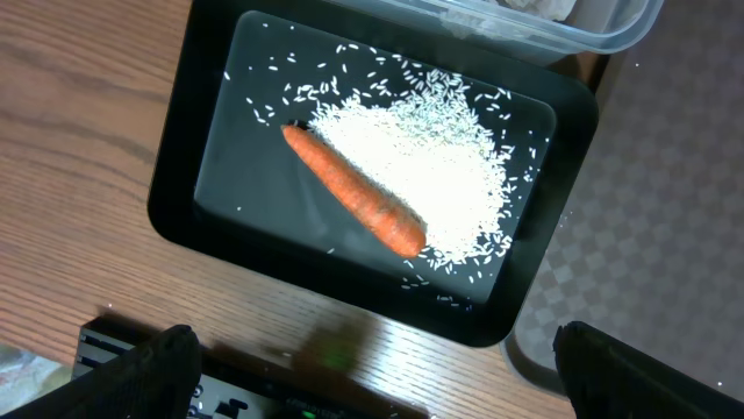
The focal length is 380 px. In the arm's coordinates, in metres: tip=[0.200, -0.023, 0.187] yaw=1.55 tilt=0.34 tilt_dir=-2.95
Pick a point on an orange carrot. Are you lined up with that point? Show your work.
Orange carrot: at (380, 214)
Going straight down, the gripper lands at: (391, 227)
Error right in the picture ≈ -0.007 m
Error up in the picture ≈ 0.009 m
Picture right, in the arm's axes = (cos(yaw), sin(yaw)) = (cos(1.55), sin(1.55)) = (0.021, 1.000)
Picture up, in the arm's axes = (-sin(yaw), cos(yaw)) = (-1.000, 0.021)
Move = error right × picture right + error up × picture up = -0.007 × (0.021, 1.000) + 0.009 × (-1.000, 0.021) = (-0.009, -0.007) m
New position = tip + move = (0.200, -0.023) + (-0.009, -0.007) = (0.191, -0.030) m
Length of the move = √((-0.009)² + (-0.007)²) = 0.011 m
Lined up (within 0.02 m)? 0.011 < 0.02, so yes
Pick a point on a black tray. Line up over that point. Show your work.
Black tray: at (228, 168)
Going straight down, the gripper lands at: (391, 227)
Error right in the picture ≈ -0.130 m
Error up in the picture ≈ 0.039 m
Picture right, in the arm's axes = (cos(yaw), sin(yaw)) = (cos(1.55), sin(1.55)) = (0.021, 1.000)
Picture up, in the arm's axes = (-sin(yaw), cos(yaw)) = (-1.000, 0.021)
Move = error right × picture right + error up × picture up = -0.130 × (0.021, 1.000) + 0.039 × (-1.000, 0.021) = (-0.042, -0.129) m
New position = tip + move = (0.200, -0.023) + (-0.042, -0.129) = (0.158, -0.152) m
Length of the move = √((-0.042)² + (-0.129)²) = 0.136 m
Lined up before moving (within 0.02 m)? 0.136 ≥ 0.02, so no
